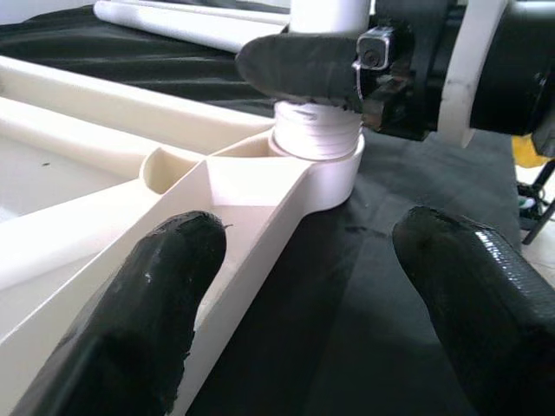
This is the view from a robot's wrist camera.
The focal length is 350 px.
Q: Less than 4 in from the camera: is that where the surface at [362, 106] is? Reply YES or NO.
A: NO.
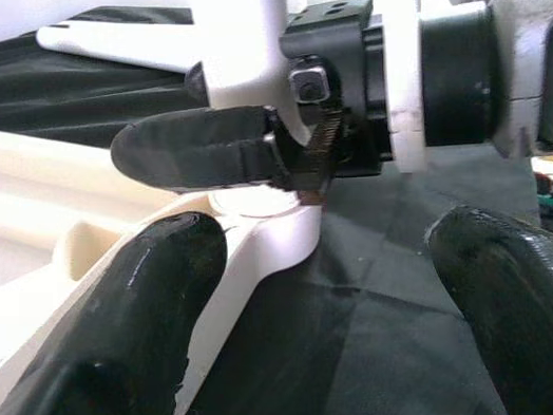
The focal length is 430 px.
Q: Less than 8 in from the camera: is that where the surface at [360, 144] is? Reply YES or NO.
A: YES.
